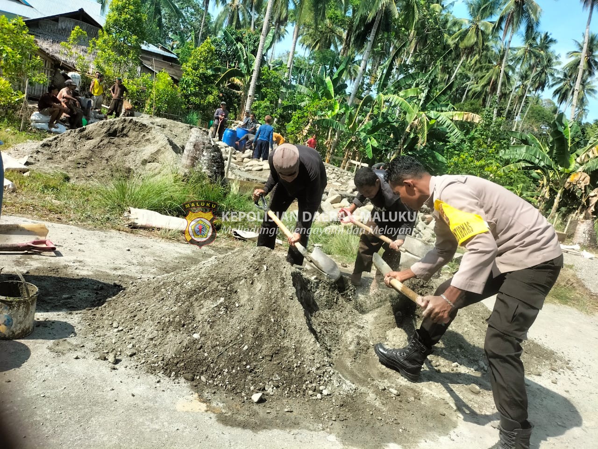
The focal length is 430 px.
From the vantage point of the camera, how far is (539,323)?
222 inches

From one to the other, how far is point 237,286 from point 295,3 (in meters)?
19.1

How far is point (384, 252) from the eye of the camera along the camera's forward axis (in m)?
5.14

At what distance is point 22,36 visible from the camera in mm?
10492

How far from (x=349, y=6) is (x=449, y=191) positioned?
29.7m

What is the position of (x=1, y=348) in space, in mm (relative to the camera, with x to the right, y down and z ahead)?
(-1886, 787, 2738)

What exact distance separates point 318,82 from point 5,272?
54.7 feet

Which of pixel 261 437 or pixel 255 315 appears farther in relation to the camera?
pixel 255 315

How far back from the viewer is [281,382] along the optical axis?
2.99m

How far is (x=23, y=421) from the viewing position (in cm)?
221

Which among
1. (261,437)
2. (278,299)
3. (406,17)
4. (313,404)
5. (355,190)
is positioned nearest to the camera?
(261,437)

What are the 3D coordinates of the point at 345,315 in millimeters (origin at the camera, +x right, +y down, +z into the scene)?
(455, 894, 4270)

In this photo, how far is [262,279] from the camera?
3.58 metres

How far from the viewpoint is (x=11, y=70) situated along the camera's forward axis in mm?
10508

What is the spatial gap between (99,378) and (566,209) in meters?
15.0

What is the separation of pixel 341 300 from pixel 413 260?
1931mm

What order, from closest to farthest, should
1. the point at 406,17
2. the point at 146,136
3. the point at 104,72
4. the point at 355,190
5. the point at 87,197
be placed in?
the point at 87,197 < the point at 146,136 < the point at 355,190 < the point at 104,72 < the point at 406,17

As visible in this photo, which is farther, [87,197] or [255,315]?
[87,197]

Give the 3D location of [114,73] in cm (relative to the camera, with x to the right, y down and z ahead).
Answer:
(-674, -549, 1574)

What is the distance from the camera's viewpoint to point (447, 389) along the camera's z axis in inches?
135

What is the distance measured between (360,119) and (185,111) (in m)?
8.37

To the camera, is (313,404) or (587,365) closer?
(313,404)

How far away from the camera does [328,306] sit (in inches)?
167
